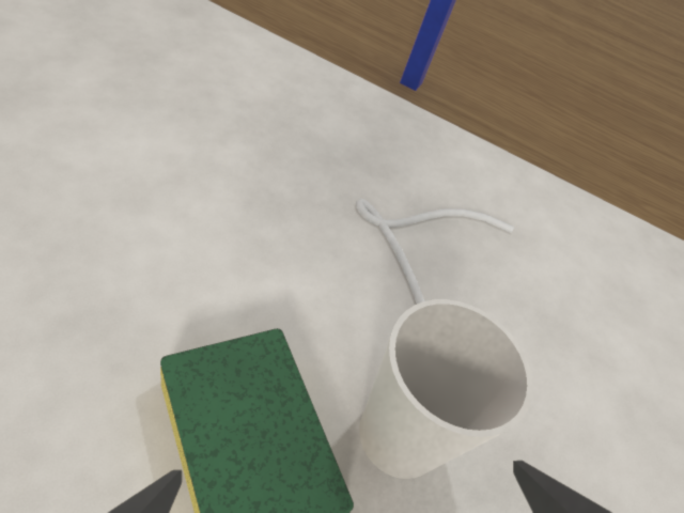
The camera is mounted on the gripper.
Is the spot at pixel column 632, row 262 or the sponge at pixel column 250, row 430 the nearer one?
The sponge at pixel column 250, row 430

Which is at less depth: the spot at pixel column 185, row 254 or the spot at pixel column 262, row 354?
The spot at pixel column 262, row 354

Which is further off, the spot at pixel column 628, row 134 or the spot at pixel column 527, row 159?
The spot at pixel column 628, row 134

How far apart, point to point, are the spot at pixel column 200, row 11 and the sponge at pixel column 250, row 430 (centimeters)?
Roughly 49.0 centimetres

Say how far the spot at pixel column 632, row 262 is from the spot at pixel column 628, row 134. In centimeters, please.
Roughly 203.4 centimetres

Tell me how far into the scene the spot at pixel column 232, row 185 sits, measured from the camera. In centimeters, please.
Roughly 44.8 centimetres

